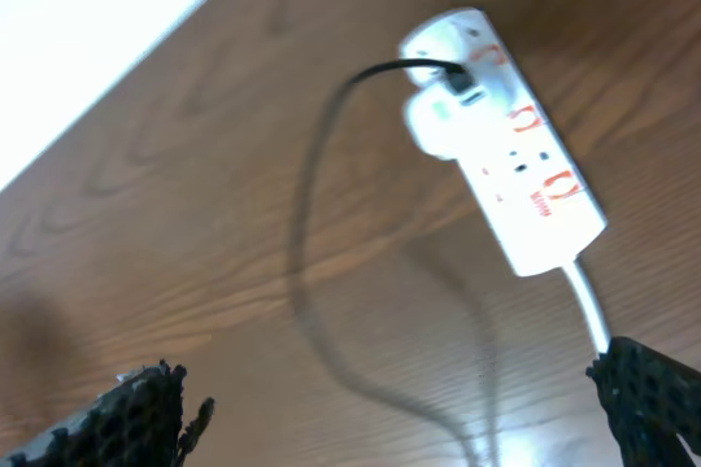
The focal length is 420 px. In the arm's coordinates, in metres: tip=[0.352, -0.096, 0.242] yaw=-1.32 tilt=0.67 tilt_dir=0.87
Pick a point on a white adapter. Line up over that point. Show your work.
White adapter: pixel (479, 125)
Where the gripper would land: (510, 307)
Error right in the picture: about -0.010 m
Error up in the picture: about 0.123 m
Picture right, in the arm's axes = (cos(yaw), sin(yaw)) = (cos(-1.32), sin(-1.32)) = (0.248, -0.969)
Picture up, in the arm's axes = (-sin(yaw), cos(yaw)) = (0.969, 0.248)
Move = error right * picture right + error up * picture up = -0.010 * (0.248, -0.969) + 0.123 * (0.969, 0.248) = (0.117, 0.040) m
Goal = tip + move = (0.352, -0.096) + (0.117, 0.040) = (0.469, -0.056) m
Length of the move = sqrt(0.117^2 + 0.040^2) = 0.124 m
Lined up already (within 0.02 m)? 0.124 >= 0.02, so no
